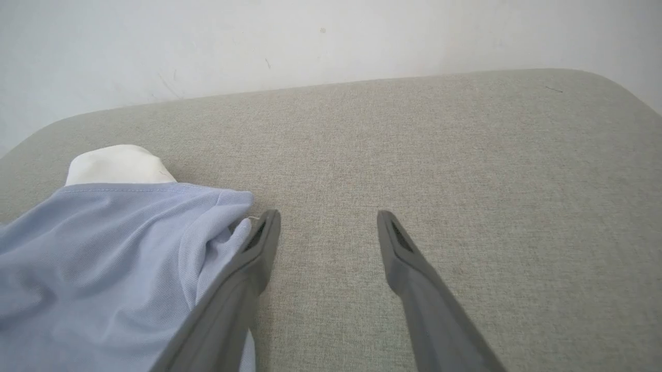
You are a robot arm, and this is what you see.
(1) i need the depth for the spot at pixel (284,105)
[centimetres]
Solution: It's roughly 37.0 centimetres from the lens.
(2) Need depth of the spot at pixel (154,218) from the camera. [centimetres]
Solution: 20.0 centimetres, roughly.
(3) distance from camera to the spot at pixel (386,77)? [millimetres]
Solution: 522 millimetres or so.
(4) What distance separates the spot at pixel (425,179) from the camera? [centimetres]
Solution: It's 23.2 centimetres away.
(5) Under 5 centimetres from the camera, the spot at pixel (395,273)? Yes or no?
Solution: No.
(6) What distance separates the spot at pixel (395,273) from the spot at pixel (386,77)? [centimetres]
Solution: About 51.2 centimetres apart.
